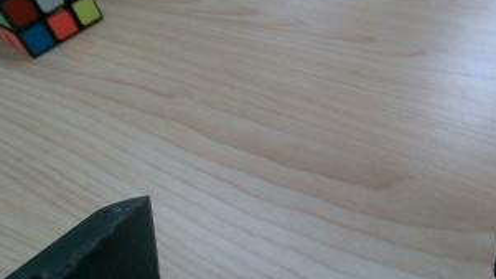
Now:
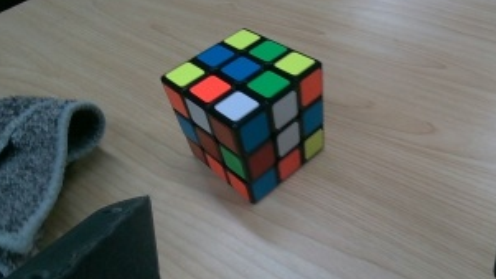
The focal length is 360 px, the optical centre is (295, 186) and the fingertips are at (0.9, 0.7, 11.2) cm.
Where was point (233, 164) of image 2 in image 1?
out of view
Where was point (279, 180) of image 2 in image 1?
[57, 40]
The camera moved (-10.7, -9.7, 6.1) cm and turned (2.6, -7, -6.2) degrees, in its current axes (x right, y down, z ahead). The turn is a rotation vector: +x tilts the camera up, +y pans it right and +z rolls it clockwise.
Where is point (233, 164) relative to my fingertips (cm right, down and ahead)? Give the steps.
In image 1: out of view, so can't triangulate
Estimated depth ≈ 17.2 cm
Right of the camera = (x - centre x) × depth / focal length = (233 - 295) × 17.2 / 360 = -3.0 cm
Down from the camera = (y - centre y) × depth / focal length = (164 - 186) × 17.2 / 360 = -1.1 cm
Offset = (right, down, depth) - fingertips = (-3.0, -1.1, 17.2) - (0.9, 0.7, 11.2) = (-3.9, -1.8, 6.0) cm
Would closing now pinch that exact spot? no
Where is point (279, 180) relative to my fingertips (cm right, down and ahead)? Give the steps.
In image 1: (57, 40)
Lens distortion: small
Without the rotation = (57, 40) rotated by (-2.6, 7, 6.2) degrees = (134, 47)
Parallax in x = 134 - 279 = -145 px
Pixels from centre = 134 - 295 = -161 px
Depth = (focal length × move right - pixels from centre × move ahead) / parallax = (360 × (-10.7) - (-161) × 6.1) / (-145) = (-3852 - (-982.1)) / (-145) = -2869.9 / (-145) = 19.8 cm
Right of the camera = (x - centre x) × depth / focal length = (279 - 295) × 19.8 / 360 = -0.9 cm
Down from the camera = (y - centre y) × depth / focal length = (180 - 186) × 19.8 / 360 = -0.3 cm
Offset = (right, down, depth) - fingertips = (-0.9, -0.3, 19.8) - (0.9, 0.7, 11.2) = (-1.8, -1.0, 8.6) cm
Would closing now pinch that exact spot? no
